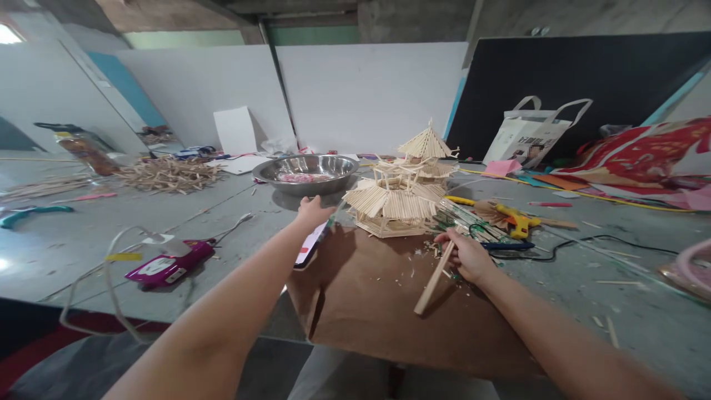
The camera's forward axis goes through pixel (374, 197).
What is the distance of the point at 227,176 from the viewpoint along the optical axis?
724 millimetres

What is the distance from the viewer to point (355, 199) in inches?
15.09

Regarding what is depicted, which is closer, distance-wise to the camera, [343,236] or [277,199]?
[343,236]

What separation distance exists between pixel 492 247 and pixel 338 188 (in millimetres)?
473

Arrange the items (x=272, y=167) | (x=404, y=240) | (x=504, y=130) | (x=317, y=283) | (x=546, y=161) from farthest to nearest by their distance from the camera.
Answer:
(x=546, y=161) → (x=504, y=130) → (x=272, y=167) → (x=404, y=240) → (x=317, y=283)

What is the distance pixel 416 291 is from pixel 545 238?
0.367 meters

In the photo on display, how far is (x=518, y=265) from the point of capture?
345 mm

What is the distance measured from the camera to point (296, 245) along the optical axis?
0.272m

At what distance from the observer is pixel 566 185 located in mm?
671

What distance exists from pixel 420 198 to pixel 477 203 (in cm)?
27.5

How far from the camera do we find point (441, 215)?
0.478m

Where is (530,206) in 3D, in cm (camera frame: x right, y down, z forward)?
(48.4, 3.5, 54.6)

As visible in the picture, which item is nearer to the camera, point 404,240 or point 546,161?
point 404,240

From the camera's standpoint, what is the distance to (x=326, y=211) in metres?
0.344

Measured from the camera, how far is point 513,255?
1.208 feet

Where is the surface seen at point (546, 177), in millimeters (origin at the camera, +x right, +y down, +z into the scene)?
(711, -115, 725)

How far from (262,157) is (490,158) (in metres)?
1.139

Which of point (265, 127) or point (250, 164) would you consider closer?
point (250, 164)

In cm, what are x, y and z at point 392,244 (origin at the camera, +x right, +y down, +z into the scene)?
(4.1, 13.4, 38.8)

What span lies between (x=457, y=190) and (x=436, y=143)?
0.854 feet

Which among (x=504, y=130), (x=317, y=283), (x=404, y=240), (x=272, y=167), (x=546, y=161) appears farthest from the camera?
(x=546, y=161)

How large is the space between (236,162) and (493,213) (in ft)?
3.554

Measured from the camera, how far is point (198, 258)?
1.116 ft
